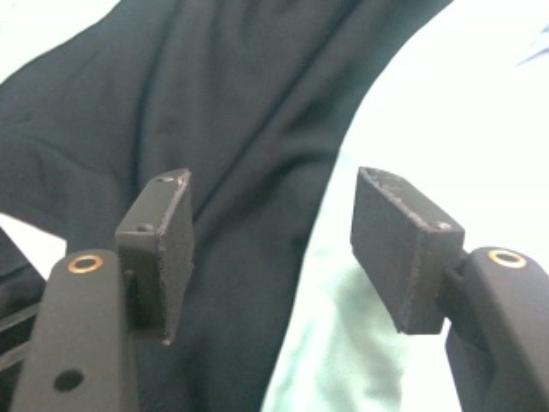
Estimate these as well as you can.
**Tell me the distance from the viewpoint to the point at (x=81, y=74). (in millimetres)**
roughly 211 millimetres

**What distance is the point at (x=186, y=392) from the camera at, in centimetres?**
roughly 13 centimetres

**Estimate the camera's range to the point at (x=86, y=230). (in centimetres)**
roughly 17 centimetres

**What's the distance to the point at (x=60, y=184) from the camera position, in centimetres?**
roughly 18 centimetres

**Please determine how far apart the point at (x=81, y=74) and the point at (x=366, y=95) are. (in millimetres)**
roughly 163 millimetres

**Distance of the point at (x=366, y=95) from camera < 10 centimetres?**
no

